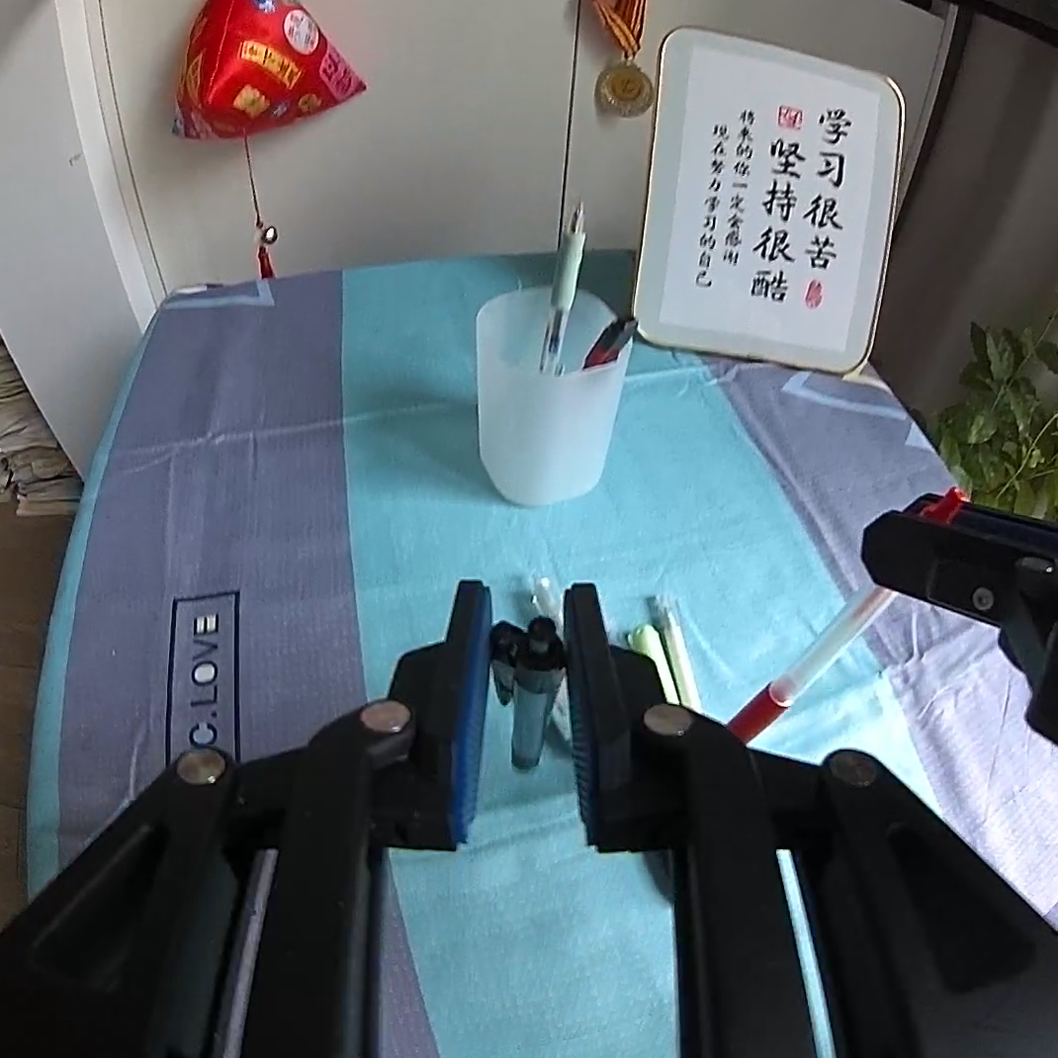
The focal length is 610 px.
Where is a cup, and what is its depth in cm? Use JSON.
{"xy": [547, 417], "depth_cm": 27.9}
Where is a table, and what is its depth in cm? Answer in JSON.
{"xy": [295, 417], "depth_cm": 36.4}
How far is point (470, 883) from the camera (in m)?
0.196
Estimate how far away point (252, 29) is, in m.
0.388
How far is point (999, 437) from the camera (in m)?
0.509
